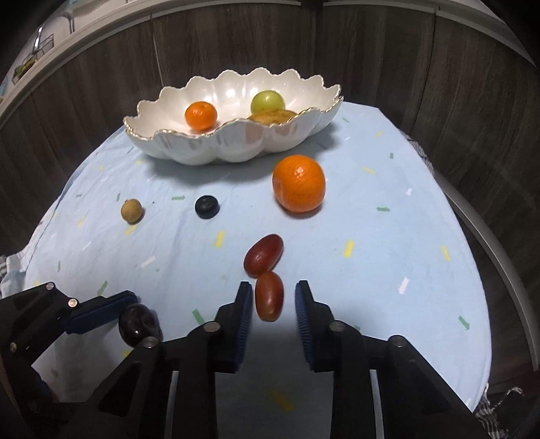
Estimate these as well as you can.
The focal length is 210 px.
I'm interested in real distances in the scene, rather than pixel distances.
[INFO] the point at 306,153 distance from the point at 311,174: 9.4 centimeters
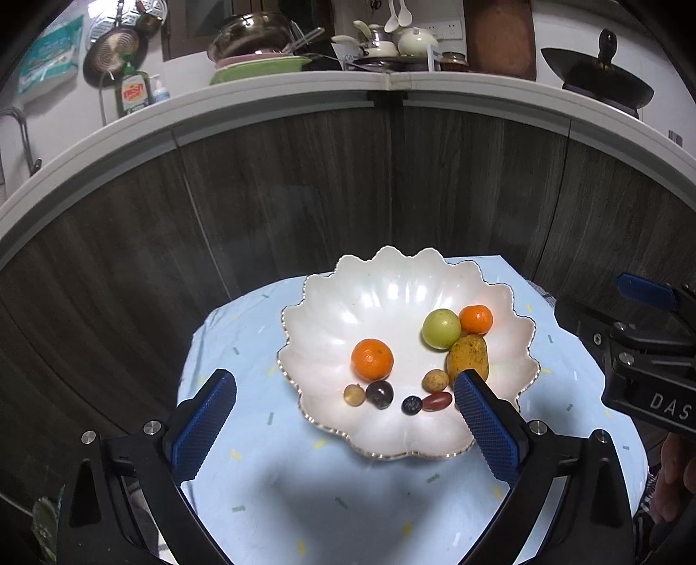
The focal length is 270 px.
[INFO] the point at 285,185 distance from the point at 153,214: 22.9 centimeters
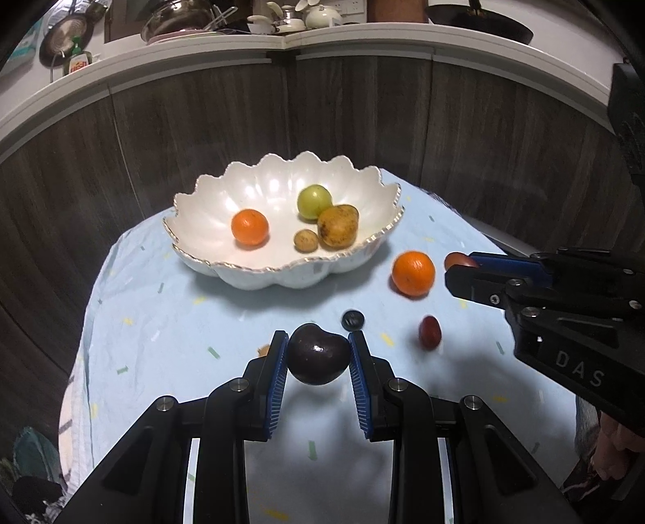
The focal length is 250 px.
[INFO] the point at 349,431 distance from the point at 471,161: 48.3 centimeters
